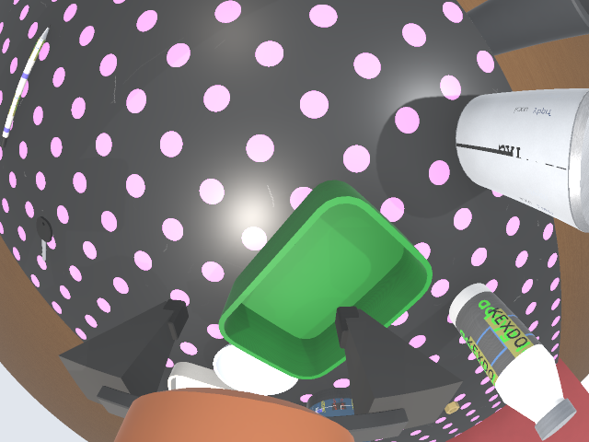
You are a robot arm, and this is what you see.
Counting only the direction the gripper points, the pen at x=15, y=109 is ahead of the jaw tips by 3 inches.
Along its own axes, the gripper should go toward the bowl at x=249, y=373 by 1 inch left and 6 inches down.
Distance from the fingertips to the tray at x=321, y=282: 4 inches.
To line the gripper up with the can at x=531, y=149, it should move 5 inches right and 3 inches up.
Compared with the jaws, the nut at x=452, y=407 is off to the right.
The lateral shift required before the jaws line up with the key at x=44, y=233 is 10 inches left.
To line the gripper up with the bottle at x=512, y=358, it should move 7 inches right and 2 inches down.
